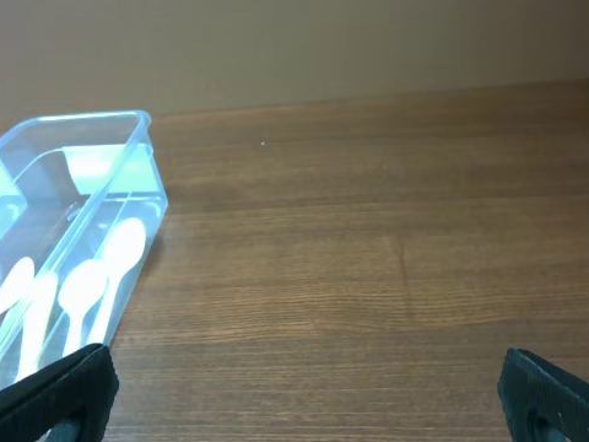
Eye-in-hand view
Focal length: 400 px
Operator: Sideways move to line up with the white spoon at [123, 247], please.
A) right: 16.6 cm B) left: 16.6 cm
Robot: B
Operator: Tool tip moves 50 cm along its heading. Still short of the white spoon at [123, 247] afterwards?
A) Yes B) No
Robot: B
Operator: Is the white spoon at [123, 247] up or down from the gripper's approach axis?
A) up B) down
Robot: B
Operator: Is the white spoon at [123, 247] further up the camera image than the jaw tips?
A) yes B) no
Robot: A
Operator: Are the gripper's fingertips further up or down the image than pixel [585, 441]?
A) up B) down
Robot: A
